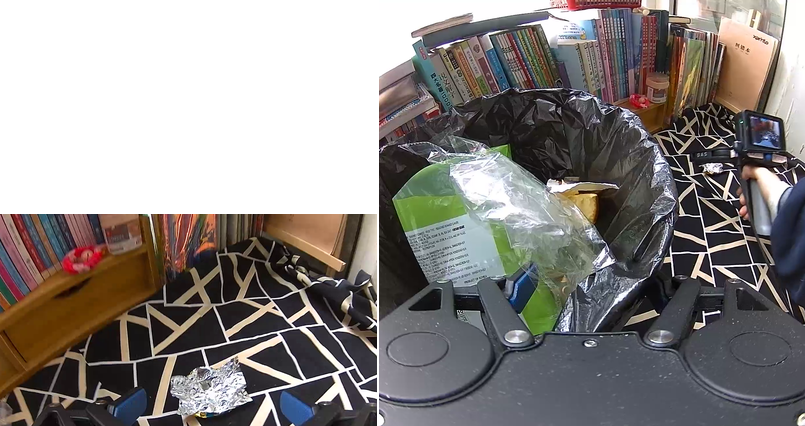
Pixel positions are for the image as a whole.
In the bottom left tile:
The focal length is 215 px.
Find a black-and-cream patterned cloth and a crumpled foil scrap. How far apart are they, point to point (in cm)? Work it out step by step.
Black-and-cream patterned cloth: at (275, 316), depth ≈ 27.0 cm
Crumpled foil scrap: at (211, 392), depth ≈ 18.3 cm
Gap across the image ≈ 11.2 cm
Depth gap = 27.0 - 18.3 = 8.7 cm
Distance = √(gap across the image² + depth gap²) = √(11.2² + 8.7²) = 14.2 cm
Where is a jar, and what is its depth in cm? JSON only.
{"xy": [120, 226], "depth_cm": 21.1}
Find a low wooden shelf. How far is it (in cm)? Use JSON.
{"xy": [74, 298], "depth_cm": 22.9}
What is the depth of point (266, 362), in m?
0.215
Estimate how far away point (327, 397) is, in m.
0.182
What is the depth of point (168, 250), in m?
0.264
